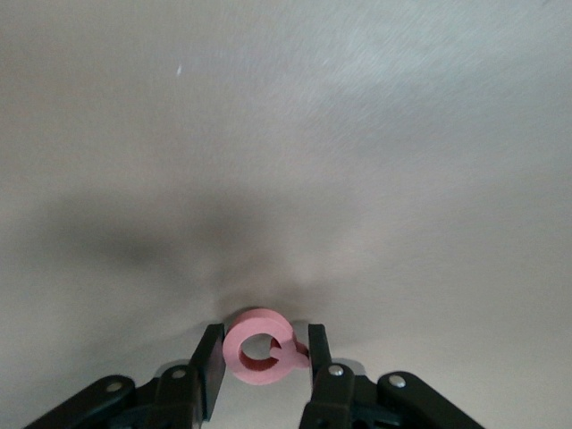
Prompt: need distance the pink-red letter at pixel (259, 357) to the spot at (457, 48)
Response: around 16.5 cm

Prompt: How far away from the viewer does the spot at (290, 241) sit?
Response: around 15.9 cm

Prompt: Need to know if the spot at (457, 48) is further from the camera than the pink-red letter at pixel (259, 357).
Response: nope

Prompt: What's the camera's distance to the spot at (458, 97)?
Response: around 14.9 cm

Prompt: Measure the spot at (554, 392) to the spot at (310, 188), straight line.
Response: around 17.0 cm

